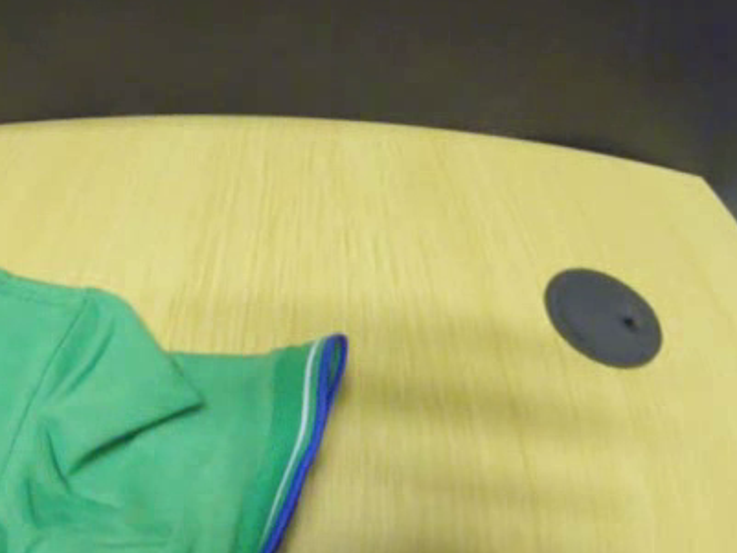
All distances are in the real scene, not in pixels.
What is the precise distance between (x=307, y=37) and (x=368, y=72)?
3.9 centimetres

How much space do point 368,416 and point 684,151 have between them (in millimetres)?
304

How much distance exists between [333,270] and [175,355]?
0.071 meters

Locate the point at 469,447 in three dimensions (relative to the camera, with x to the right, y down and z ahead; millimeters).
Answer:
(33, 57, 171)

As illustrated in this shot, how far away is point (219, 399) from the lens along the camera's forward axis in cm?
17.7

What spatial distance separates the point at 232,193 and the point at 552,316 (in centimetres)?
14.9

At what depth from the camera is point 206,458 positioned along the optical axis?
16.1 centimetres

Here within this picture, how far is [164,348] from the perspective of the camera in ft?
0.621

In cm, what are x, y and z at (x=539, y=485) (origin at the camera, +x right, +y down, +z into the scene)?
(5.5, 6.8, 16.4)

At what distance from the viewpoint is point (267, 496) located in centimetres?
15.0

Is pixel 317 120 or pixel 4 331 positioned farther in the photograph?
pixel 317 120

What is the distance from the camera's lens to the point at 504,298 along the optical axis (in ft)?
0.740

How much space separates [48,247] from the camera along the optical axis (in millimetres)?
221

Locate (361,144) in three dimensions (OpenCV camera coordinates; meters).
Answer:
(-0.001, -0.079, 0.305)

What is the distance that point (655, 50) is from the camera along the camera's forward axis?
0.270 metres

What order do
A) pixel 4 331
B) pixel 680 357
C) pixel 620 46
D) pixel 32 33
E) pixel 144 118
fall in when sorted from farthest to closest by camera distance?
pixel 144 118
pixel 620 46
pixel 32 33
pixel 680 357
pixel 4 331

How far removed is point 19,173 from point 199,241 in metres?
0.119

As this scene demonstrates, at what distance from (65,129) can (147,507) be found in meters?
0.251

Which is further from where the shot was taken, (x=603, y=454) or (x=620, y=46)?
(x=620, y=46)

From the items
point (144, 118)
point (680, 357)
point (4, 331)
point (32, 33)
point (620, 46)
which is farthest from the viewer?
point (144, 118)

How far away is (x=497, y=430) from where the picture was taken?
17.8 cm

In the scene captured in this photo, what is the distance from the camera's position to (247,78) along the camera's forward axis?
29.4 cm

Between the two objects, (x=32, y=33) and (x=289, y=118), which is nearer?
(x=32, y=33)
